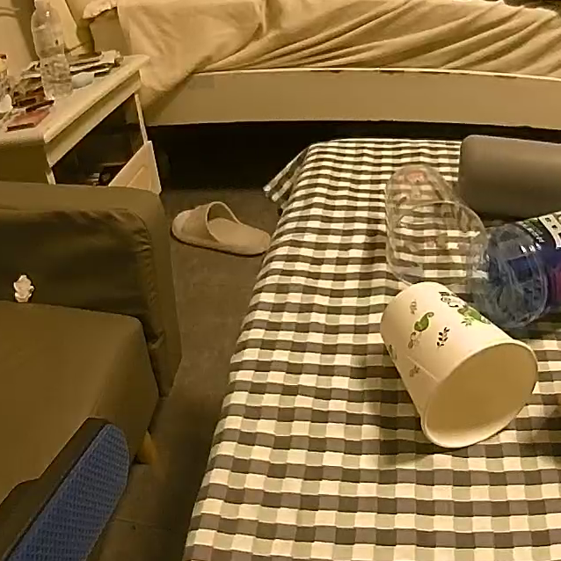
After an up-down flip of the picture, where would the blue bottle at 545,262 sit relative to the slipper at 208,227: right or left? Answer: Right.
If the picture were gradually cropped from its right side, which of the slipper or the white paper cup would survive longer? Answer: The slipper.
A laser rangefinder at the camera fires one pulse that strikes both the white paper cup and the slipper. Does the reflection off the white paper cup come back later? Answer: No.
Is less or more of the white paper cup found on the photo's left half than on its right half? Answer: Less.
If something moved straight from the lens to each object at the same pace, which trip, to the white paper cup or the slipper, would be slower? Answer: The slipper.
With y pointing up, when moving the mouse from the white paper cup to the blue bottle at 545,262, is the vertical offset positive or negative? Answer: Positive.
